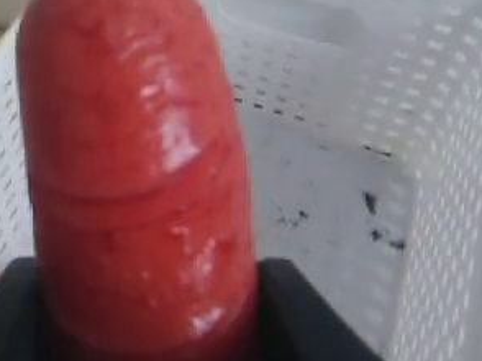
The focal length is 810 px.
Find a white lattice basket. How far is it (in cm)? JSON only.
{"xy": [376, 71], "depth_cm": 29.4}
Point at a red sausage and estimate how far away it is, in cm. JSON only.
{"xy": [140, 191], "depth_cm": 8.7}
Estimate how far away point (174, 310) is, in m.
0.089
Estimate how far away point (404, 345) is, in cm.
24.9
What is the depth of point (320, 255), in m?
0.287
